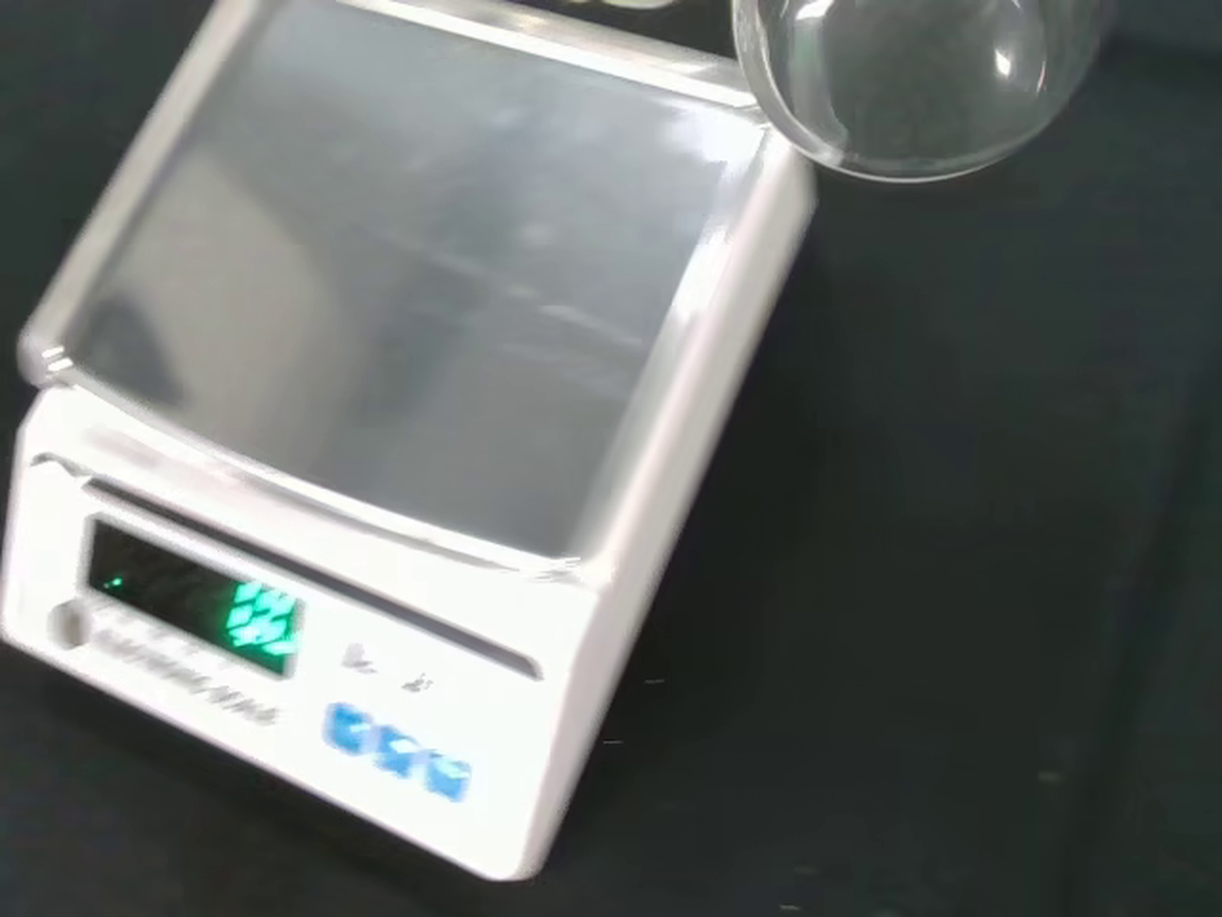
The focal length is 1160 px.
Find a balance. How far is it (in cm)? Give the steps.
Pixel: (388, 342)
Edges: (73, 248), (689, 502)
Size in the image = √((689 - 73)² + (502 - 248)²) = 666 px
Physical size ≈ 19.9 cm
Depth = focal length · physical size / size in the image = 1160 · 19.9 / 666 = 34.7 cm
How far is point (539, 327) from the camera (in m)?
0.32
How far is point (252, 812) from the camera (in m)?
0.37
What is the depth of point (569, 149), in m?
0.34
